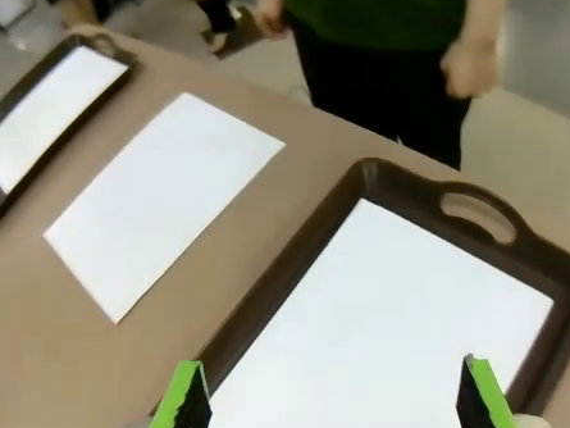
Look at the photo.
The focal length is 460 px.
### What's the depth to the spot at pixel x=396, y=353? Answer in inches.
15.5

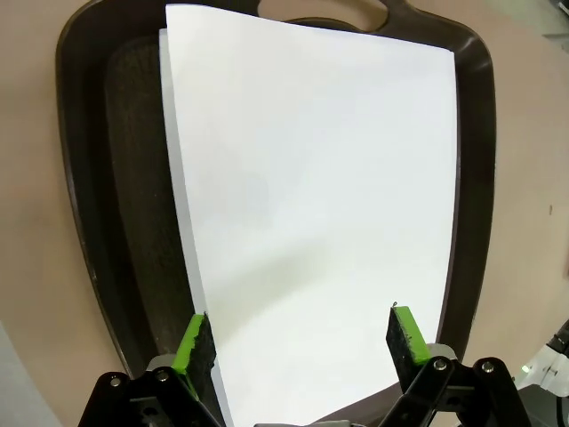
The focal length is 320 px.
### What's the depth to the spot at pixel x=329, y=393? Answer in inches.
9.6

